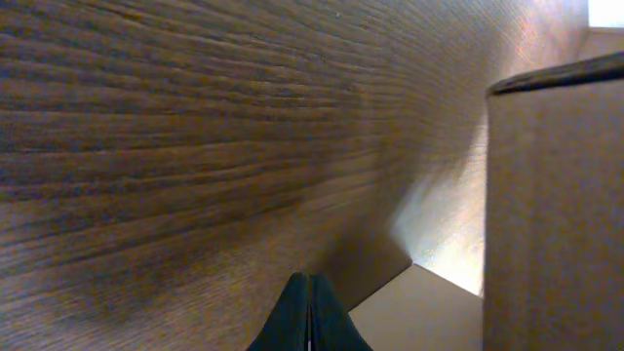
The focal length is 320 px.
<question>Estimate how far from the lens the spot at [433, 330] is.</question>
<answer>Around 172 millimeters.</answer>
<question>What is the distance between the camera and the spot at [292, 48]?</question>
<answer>Around 97 millimeters.</answer>
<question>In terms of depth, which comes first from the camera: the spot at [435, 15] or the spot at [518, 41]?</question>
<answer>The spot at [435, 15].</answer>
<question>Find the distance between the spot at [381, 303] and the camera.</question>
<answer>Around 200 millimeters.</answer>
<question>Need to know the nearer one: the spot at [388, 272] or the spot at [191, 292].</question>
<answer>The spot at [191, 292].</answer>
